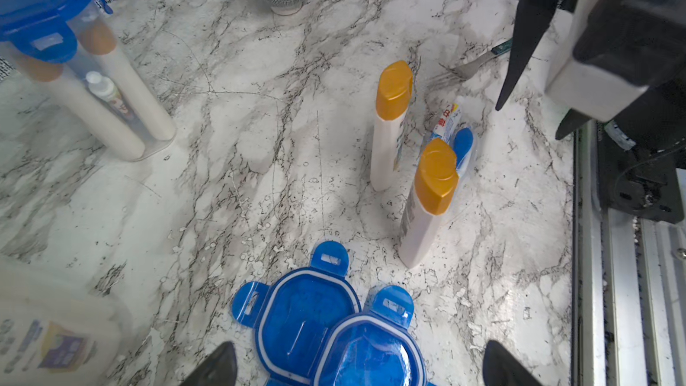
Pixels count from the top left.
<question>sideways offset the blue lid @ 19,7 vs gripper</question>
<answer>8.8 inches to the left</answer>
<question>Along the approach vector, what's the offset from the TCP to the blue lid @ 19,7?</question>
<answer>approx. 6.4 inches</answer>
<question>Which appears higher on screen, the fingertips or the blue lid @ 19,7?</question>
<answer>the blue lid @ 19,7</answer>
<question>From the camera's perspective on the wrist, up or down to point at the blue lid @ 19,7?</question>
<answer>up</answer>
